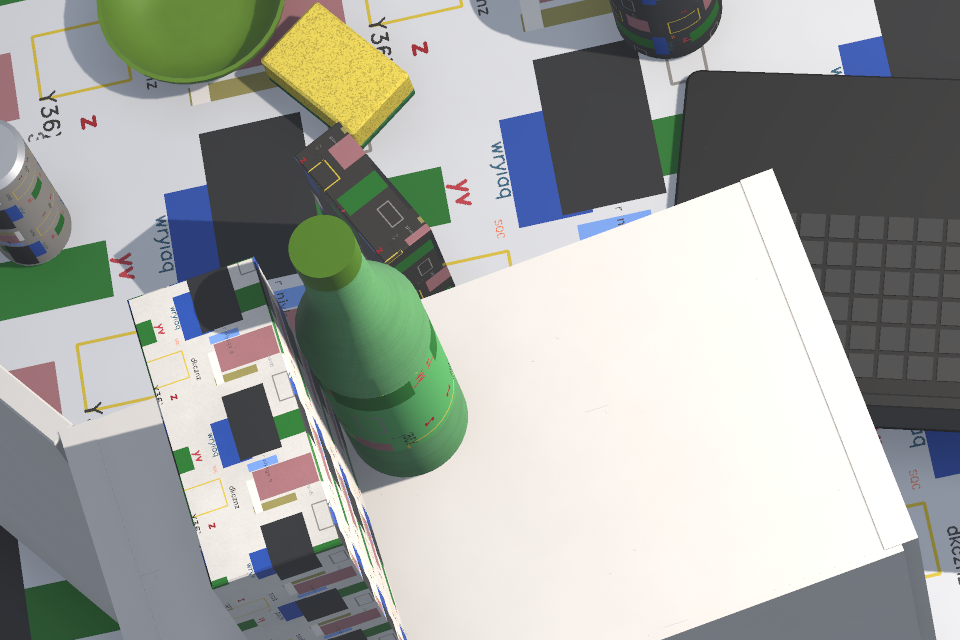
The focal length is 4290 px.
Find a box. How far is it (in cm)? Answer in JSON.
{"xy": [262, 462], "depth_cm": 189.6}
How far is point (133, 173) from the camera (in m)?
2.886
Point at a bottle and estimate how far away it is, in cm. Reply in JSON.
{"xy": [375, 353], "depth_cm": 195.8}
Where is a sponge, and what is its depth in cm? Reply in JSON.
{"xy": [338, 75], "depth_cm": 285.4}
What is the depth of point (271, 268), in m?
2.846
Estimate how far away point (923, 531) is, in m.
2.715
